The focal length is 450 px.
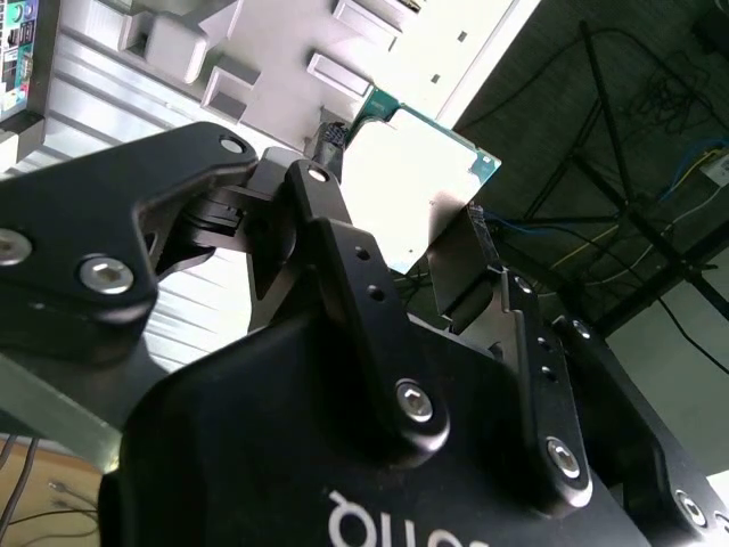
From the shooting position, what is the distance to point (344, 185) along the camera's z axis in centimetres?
14.4

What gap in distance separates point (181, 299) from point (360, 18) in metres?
0.376

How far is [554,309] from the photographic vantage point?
165.7 cm

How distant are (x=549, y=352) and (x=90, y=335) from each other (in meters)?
0.088

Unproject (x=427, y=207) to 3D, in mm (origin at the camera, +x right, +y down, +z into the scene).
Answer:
(22, -21, 152)

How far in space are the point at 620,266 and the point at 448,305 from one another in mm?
1655

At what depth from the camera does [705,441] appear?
1.238 m

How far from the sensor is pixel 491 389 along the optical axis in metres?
0.091

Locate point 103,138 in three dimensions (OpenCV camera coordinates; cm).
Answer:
(-24.7, -12.8, 42.7)

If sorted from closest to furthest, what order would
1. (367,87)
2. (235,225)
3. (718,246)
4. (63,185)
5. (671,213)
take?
(63,185) < (235,225) < (367,87) < (718,246) < (671,213)

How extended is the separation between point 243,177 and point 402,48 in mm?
329

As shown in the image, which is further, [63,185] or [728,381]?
[728,381]

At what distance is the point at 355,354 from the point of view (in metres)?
0.072

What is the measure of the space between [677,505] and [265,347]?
3.28 inches

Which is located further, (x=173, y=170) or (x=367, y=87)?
(x=367, y=87)

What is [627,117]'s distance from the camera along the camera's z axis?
1240mm

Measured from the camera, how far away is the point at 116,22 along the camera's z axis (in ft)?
1.209

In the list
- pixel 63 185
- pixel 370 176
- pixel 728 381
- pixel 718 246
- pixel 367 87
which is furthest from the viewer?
pixel 728 381

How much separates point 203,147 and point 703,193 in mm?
1712

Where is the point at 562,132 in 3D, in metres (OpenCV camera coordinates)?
(0.560, -0.390, 1.257)

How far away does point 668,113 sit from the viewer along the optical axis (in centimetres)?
123.7

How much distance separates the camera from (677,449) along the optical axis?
3.91 inches

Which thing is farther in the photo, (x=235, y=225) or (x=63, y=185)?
(x=235, y=225)
